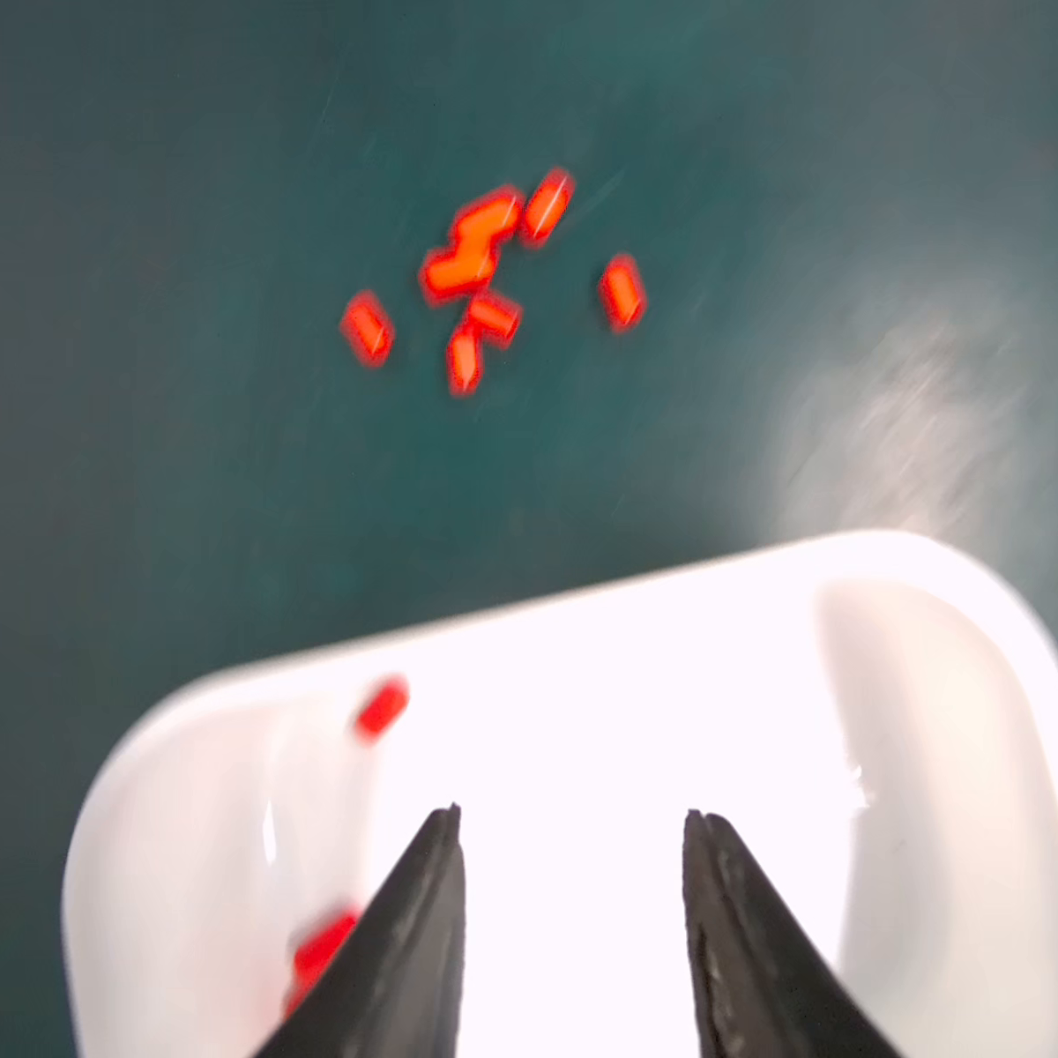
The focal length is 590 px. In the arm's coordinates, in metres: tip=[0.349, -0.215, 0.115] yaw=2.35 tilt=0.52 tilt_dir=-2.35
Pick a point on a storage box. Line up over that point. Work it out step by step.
Storage box: at (934, 659)
Where the gripper would land: (586, 695)
Offset right in the picture ≈ 0.107 m
Offset up in the picture ≈ 0.013 m
Picture right, in the arm's axes = (cos(yaw), sin(yaw)) = (cos(2.35), sin(2.35)) = (-0.703, 0.711)
Picture up, in the arm's axes = (-sin(yaw), cos(yaw)) = (-0.711, -0.703)
Move = offset right · picture right + offset up · picture up = 0.107 · (-0.703, 0.711) + 0.013 · (-0.711, -0.703) = (-0.084, 0.067) m
New position = tip + move = (0.349, -0.215) + (-0.084, 0.067) = (0.265, -0.148) m
Length of the move = √((-0.084)² + 0.067²) = 0.107 m
Lined up before moving (within 0.02 m)? 0.107 ≥ 0.02, so no
